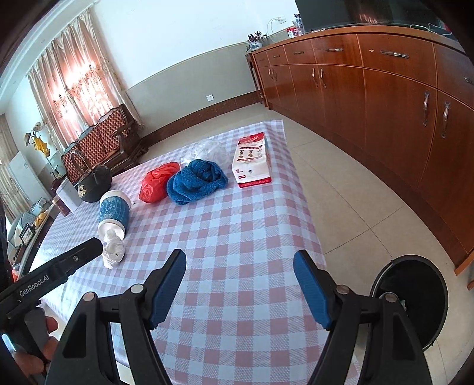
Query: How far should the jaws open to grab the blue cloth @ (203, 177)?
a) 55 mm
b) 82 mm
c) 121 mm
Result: a
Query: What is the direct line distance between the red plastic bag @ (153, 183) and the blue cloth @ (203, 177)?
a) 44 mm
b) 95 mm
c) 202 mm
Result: b
